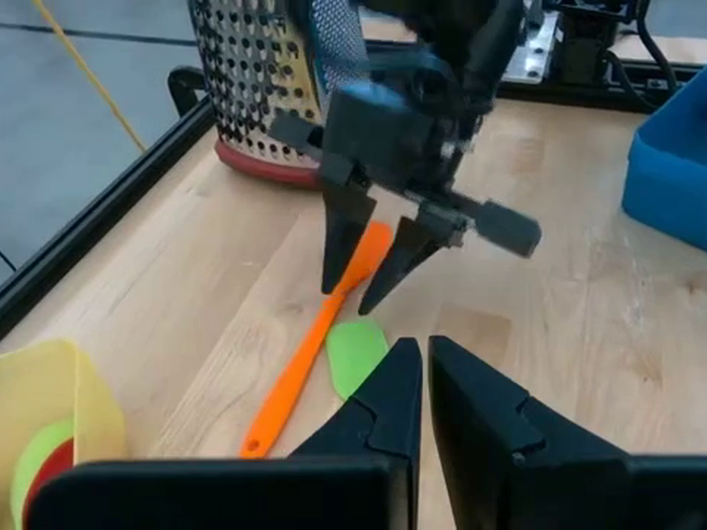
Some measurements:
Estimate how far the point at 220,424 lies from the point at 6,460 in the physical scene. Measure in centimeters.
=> ~12.4 cm.
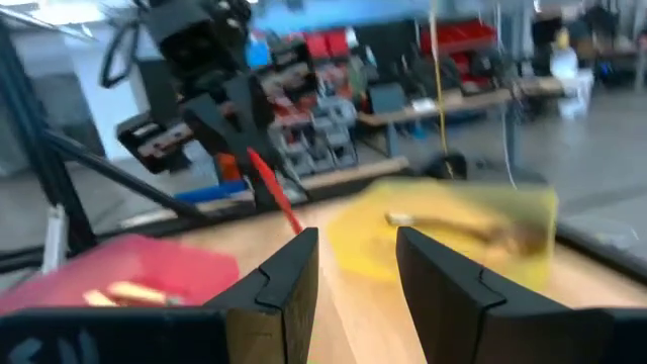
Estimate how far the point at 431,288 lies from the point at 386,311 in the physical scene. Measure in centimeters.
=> ~30.3 cm.
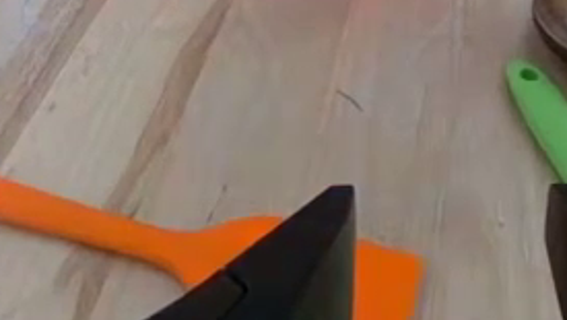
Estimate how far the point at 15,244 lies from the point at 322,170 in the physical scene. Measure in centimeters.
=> ~9.3 cm.
